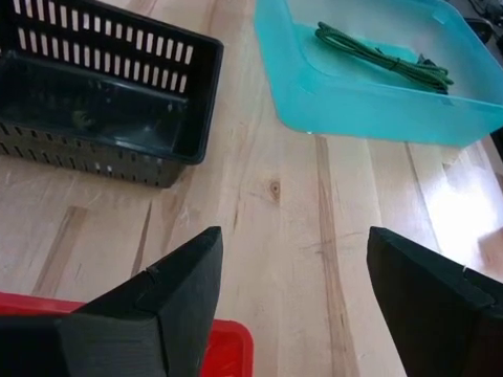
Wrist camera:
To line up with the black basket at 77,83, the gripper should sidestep left.
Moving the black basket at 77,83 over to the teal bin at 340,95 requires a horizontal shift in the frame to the right.
